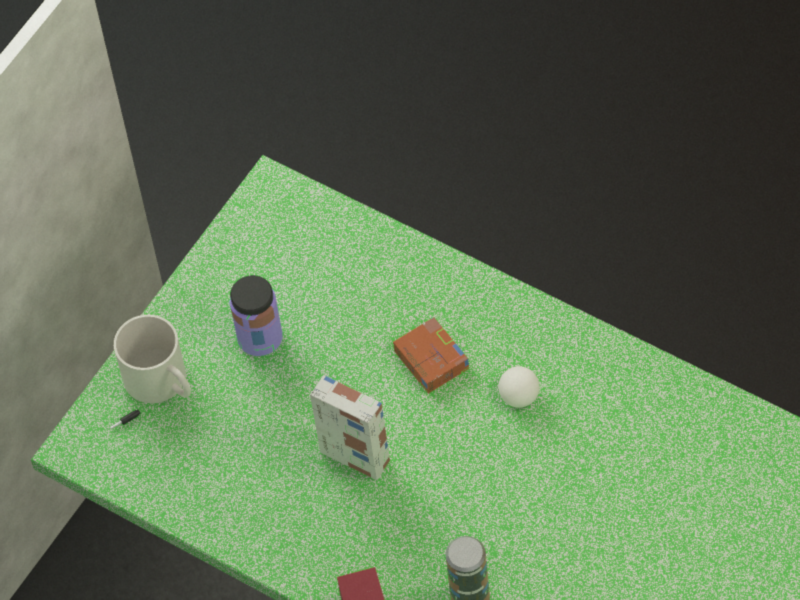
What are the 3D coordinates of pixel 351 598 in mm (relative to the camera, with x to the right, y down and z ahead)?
(-64, 397, 4377)

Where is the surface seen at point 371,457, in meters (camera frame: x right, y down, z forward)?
(-0.039, 0.214, 4.478)

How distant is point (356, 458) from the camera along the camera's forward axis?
14.790 ft

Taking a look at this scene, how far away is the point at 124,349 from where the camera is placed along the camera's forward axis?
4.618m

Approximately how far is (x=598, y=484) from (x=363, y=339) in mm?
406

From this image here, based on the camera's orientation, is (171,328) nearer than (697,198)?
Yes

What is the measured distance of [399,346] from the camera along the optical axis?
460.9 centimetres

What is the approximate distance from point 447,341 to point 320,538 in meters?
0.341

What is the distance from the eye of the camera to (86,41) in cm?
480.7

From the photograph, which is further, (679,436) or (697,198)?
(697,198)

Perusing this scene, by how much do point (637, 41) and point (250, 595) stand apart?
1288 millimetres

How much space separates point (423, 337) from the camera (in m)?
4.614

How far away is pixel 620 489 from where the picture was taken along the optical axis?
177.06 inches

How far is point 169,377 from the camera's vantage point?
458.1 cm

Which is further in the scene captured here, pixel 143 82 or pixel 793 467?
pixel 143 82

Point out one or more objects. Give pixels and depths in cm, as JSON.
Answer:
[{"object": "mug", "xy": [151, 359], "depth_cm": 465.3}, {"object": "can", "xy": [467, 569], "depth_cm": 430.0}]

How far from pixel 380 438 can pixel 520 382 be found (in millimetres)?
216

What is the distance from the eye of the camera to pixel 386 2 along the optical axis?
6.041 metres
